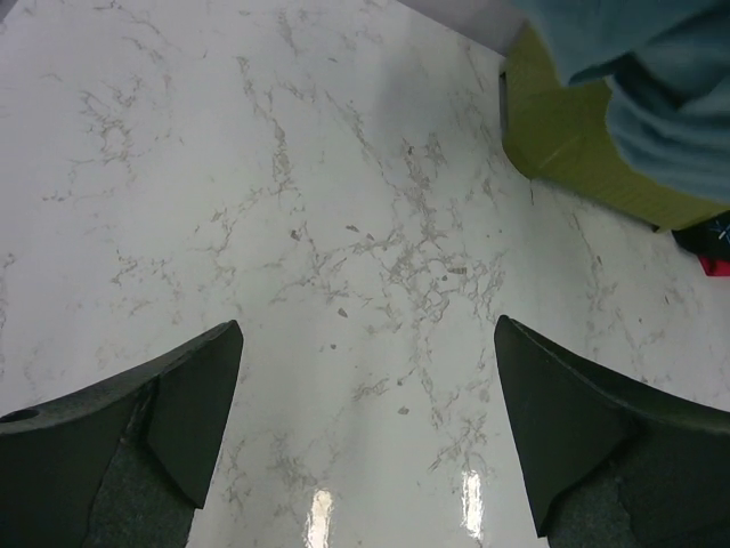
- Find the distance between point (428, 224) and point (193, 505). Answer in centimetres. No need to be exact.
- Around 42cm
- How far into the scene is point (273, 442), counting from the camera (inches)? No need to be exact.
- Around 14in
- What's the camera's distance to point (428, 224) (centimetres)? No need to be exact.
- Around 50cm
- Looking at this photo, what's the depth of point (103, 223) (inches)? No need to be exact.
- Around 14in
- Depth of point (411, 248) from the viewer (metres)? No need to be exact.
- Around 0.48m
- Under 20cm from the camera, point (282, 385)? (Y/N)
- N
